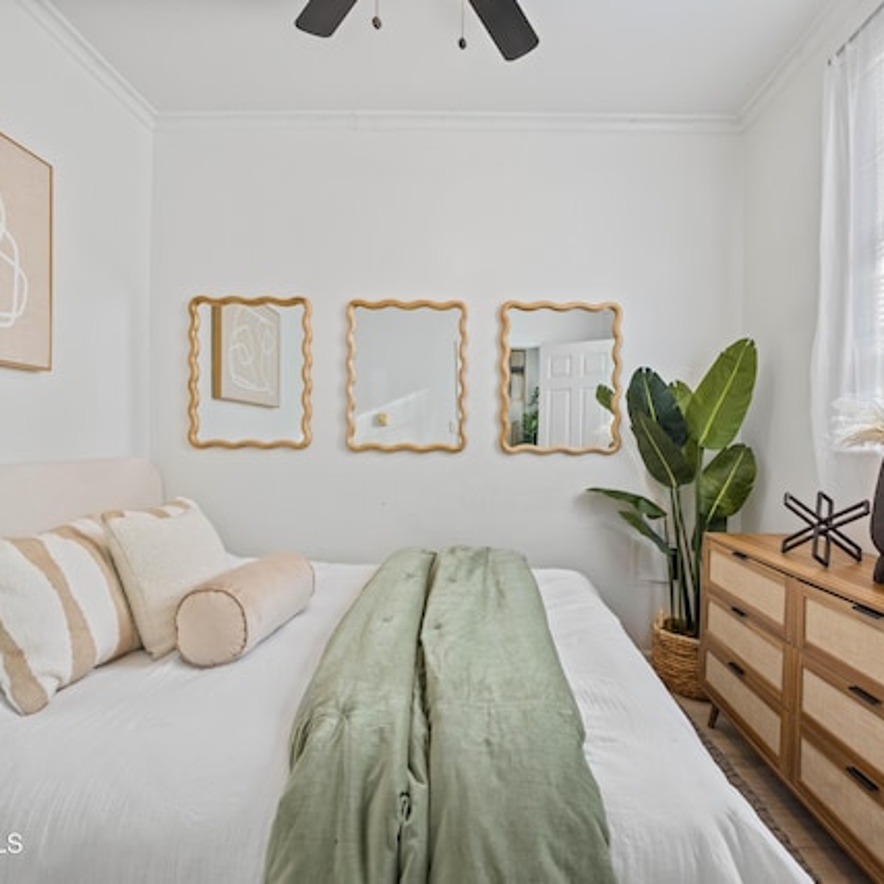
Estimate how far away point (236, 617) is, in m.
1.399
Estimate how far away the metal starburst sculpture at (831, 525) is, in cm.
168.7
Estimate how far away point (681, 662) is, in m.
2.420
